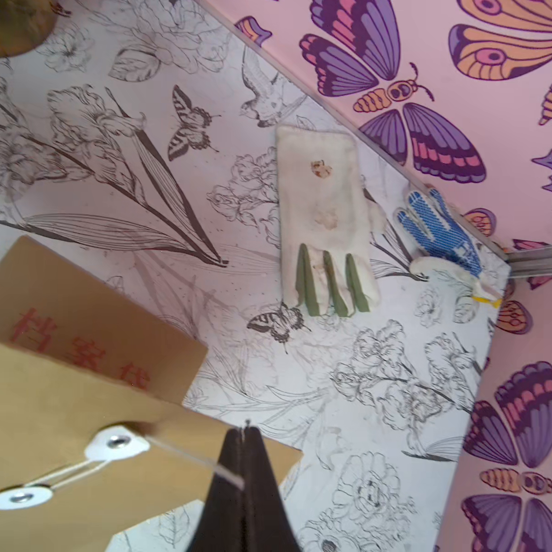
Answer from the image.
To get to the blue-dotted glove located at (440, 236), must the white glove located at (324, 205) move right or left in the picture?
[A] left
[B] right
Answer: B
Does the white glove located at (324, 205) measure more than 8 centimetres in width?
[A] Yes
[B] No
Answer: A
